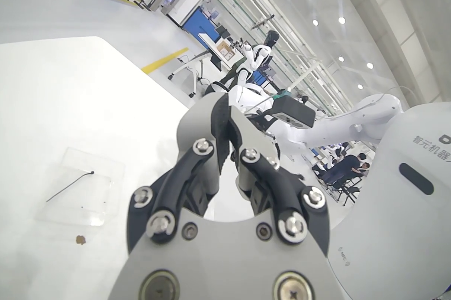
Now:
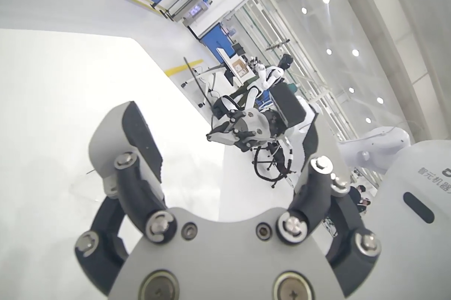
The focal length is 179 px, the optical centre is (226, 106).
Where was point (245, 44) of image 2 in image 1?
[230, 25]
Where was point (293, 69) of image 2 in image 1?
[281, 45]
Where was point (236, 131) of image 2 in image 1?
moved
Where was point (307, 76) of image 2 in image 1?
[296, 51]
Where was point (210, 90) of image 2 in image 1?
[199, 78]
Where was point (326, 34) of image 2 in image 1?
[311, 5]
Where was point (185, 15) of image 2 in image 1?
[162, 3]
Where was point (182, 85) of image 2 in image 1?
[169, 78]
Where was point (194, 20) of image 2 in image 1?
[172, 7]
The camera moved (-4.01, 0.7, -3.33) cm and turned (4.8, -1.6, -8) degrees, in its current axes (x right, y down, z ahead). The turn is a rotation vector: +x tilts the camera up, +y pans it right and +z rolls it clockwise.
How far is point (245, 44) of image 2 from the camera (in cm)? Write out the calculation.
In image 1: (230, 25)
Lens distortion: small
With the camera's turn undone = (230, 25) rotated by (-4.8, 1.6, 8) degrees = (245, 44)
Parallax in x = 245 − 245 = 0 px, too small to triangulate
Estimated depth ≈ 575.2 cm
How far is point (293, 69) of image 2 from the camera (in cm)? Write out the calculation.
In image 1: (281, 45)
Lens distortion: small
With the camera's turn undone = (281, 45) rotated by (-4.8, 1.6, 8) degrees = (292, 69)
Parallax in x = 292 − 293 = -1 px, too small to triangulate
Estimated depth ≈ 576.7 cm
